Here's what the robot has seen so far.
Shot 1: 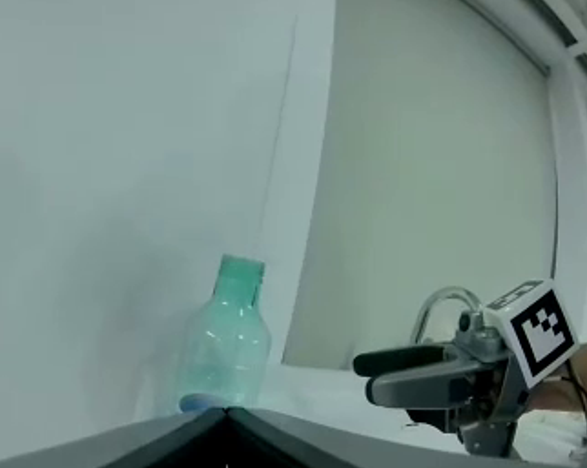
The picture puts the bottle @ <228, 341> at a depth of 332 mm.
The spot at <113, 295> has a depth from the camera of 407 mm.
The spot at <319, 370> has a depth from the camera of 539 mm.
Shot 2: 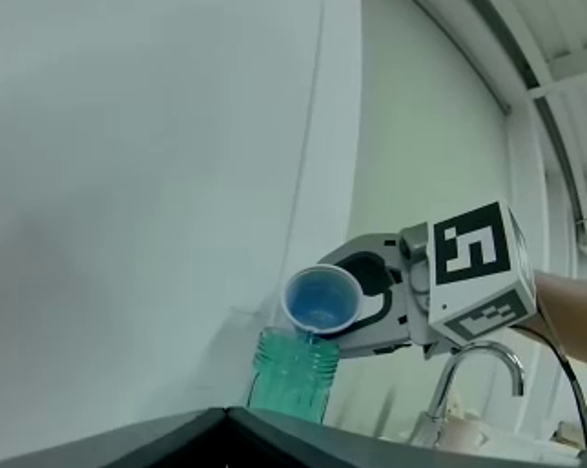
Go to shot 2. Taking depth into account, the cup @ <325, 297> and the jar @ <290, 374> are 115 mm apart.
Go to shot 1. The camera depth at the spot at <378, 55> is 866 mm.
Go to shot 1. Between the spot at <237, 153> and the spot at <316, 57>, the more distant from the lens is the spot at <316, 57>.
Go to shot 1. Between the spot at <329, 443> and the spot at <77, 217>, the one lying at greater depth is the spot at <77, 217>.
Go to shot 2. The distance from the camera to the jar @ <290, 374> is 177 mm.
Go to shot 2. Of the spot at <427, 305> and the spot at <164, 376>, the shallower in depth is the spot at <427, 305>.
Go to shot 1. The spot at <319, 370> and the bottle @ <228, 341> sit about 290 mm from each other.
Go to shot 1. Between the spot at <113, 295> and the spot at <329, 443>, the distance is 471 mm.
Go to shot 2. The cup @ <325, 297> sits 283 mm from the camera.
